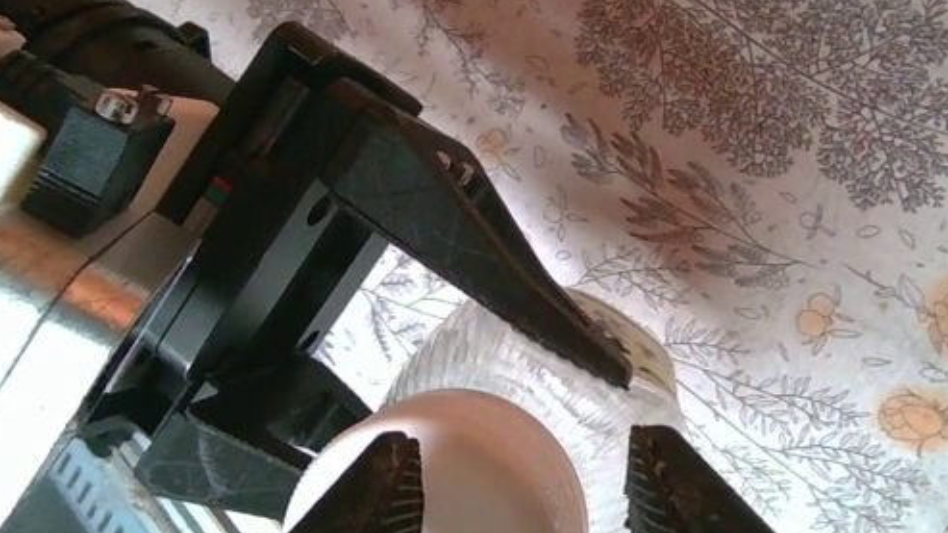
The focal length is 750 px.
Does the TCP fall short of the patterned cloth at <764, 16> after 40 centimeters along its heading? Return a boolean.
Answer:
false
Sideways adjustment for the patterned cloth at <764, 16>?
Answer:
Looks like 0.089 meters right.
